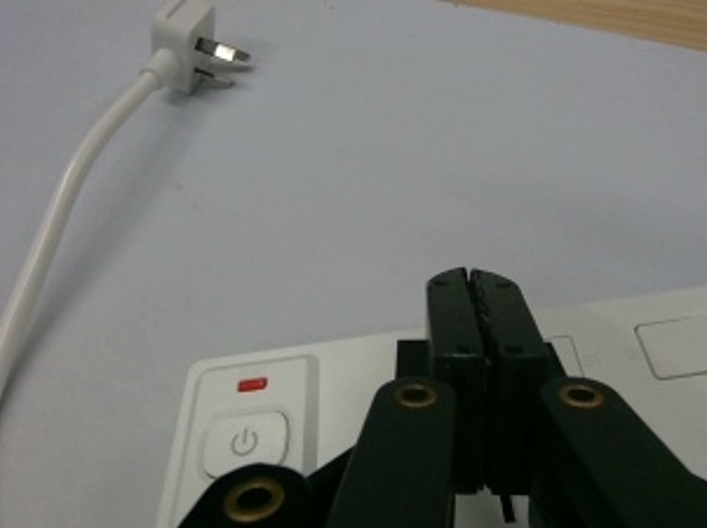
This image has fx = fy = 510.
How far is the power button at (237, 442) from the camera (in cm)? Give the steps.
Actual span ≈ 1.8 cm
Edge pixels: (204, 450), (286, 432)
Span in the image = √((286 − 204)² + (450 − 432)²) = 84 px
Distance from the camera = focal length × actual span ÷ span in the image = 510 × 1.8 ÷ 84 = 10.9 cm
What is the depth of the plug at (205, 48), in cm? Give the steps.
Actual span ≈ 4.1 cm
Edge pixels: (153, 41), (248, 54)
Span in the image = √((248 − 153)² + (54 − 41)²) = 96 px
Distance from the camera = focal length × actual span ÷ span in the image = 510 × 4.1 ÷ 96 = 21.8 cm
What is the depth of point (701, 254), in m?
0.156
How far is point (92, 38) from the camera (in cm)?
30.4
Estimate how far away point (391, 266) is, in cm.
16.7
